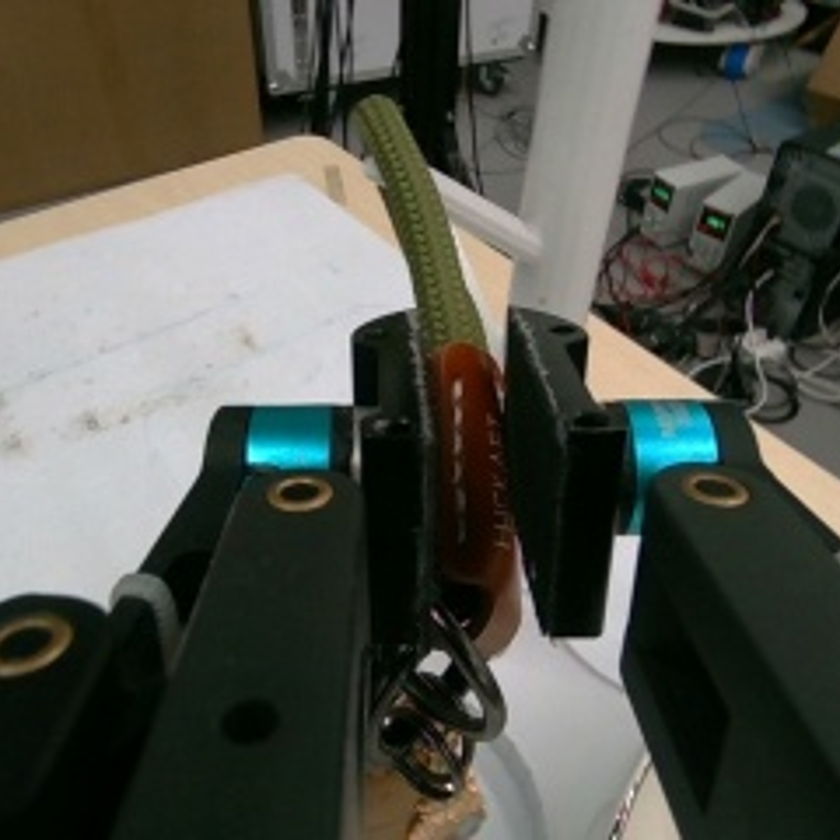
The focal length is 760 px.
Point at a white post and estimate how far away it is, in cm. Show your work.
Pixel: (596, 61)
Edge pixels: (533, 141), (621, 161)
Apparent size = sqrt((621 - 533)^2 + (161 - 141)^2) = 90 px
Real size ≈ 1.9 cm
Depth = focal length * real size / apparent size = 760 * 1.9 / 90 = 16.0 cm
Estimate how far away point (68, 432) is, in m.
0.390
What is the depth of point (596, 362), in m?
0.437
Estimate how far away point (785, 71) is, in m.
2.580
